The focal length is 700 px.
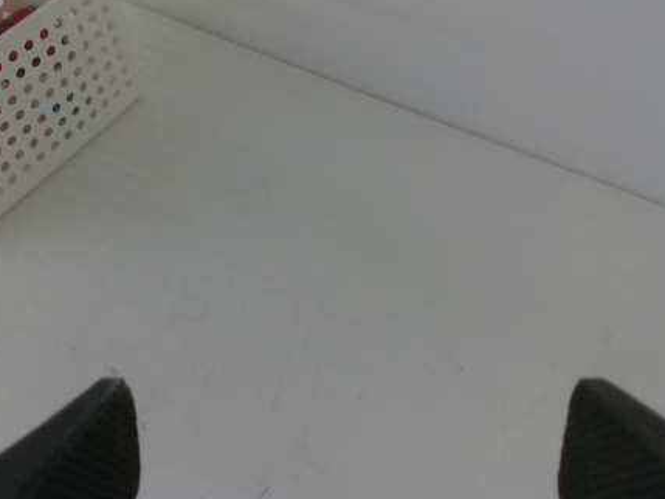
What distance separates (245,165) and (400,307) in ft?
0.627

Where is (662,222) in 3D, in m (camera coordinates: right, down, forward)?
(0.262, -0.022, 0.569)

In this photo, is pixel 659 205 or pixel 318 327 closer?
pixel 318 327

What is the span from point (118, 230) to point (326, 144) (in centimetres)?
19.3

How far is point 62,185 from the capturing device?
600mm

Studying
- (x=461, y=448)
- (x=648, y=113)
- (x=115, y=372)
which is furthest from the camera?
(x=648, y=113)

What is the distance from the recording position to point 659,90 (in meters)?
0.509

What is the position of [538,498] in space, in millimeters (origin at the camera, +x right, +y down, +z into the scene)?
(128, 155, 443)

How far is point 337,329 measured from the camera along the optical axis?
20.19 inches

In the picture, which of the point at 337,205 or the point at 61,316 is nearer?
the point at 61,316

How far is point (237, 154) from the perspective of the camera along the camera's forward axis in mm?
615

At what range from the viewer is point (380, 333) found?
1.677ft

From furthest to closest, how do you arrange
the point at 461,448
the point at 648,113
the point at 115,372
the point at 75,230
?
the point at 75,230
the point at 648,113
the point at 115,372
the point at 461,448

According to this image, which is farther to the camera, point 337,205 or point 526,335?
point 337,205

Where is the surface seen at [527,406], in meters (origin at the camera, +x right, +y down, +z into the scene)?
(0.132, 0.106, 0.480)

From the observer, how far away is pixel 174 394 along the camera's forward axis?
48.2 cm

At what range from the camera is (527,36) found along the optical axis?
535 millimetres

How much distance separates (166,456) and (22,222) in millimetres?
248

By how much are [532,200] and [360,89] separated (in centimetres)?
20.1

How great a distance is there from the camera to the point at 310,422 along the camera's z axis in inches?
18.49

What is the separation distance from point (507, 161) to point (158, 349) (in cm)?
32.9

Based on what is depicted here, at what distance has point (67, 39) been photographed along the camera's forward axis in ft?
1.784

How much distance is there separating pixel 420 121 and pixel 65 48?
305mm
